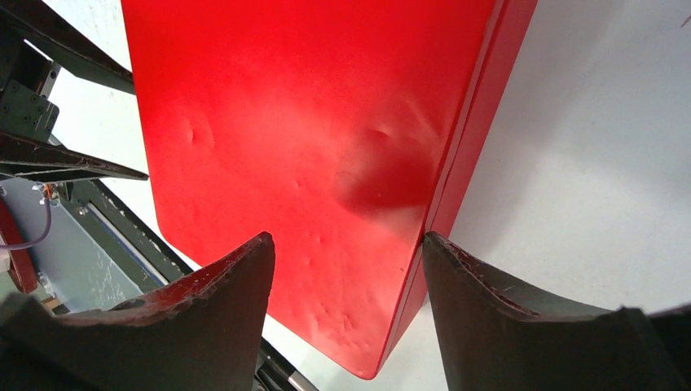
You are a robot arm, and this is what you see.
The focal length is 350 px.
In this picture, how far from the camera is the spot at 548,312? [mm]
64

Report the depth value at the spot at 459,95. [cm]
11.9

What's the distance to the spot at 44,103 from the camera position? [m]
0.256

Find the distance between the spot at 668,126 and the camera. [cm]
14.3

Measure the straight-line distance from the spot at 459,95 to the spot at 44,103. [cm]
29.8

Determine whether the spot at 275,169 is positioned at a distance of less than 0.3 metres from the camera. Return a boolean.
True

